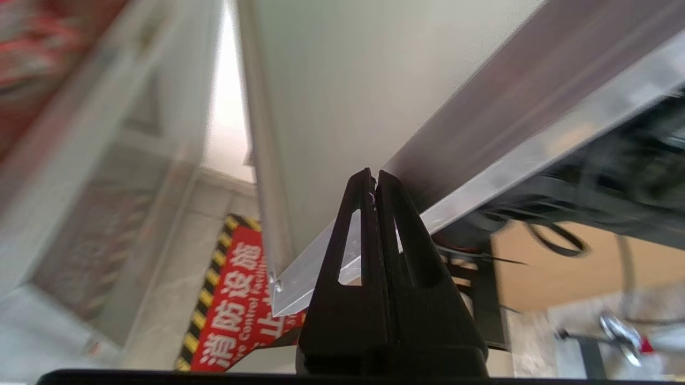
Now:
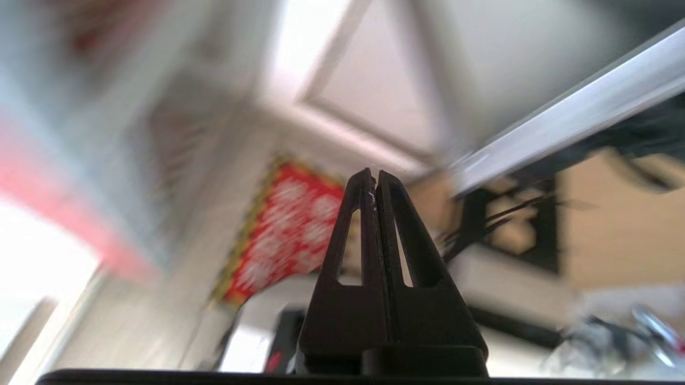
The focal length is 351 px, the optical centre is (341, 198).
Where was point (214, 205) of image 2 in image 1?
[163, 283]
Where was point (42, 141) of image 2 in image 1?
out of view
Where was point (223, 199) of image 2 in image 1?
[173, 276]
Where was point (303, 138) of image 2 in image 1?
[253, 198]
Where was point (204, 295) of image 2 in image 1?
hidden
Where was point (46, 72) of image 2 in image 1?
out of view
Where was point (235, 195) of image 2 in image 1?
[186, 270]
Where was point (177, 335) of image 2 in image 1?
out of view
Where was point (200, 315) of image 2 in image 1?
out of view
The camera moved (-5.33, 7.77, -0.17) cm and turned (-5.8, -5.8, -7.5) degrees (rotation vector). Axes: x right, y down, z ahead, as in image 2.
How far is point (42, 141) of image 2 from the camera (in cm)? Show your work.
Match in image 1: out of view, so can't triangulate
Depth by eye ≈ 22.7 cm
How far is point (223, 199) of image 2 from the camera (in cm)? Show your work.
Match in image 1: (173, 276)
Lens distortion: small
Corrected for the turn = (173, 276) rotated by (5.8, 5.8, 7.5) degrees = (211, 218)
Disparity in y = 218 - 199 = 19 px
Pixels from centre = 218 - 198 = 20 px
Depth = (focal length · move down - pixels from centre · move ahead) / disparity = (351 · 7.77 - 20 · (-0.17)) / 19 = (2727.27 - (-3.4)) / 19 = 2730.67 / 19 = 143.7 cm
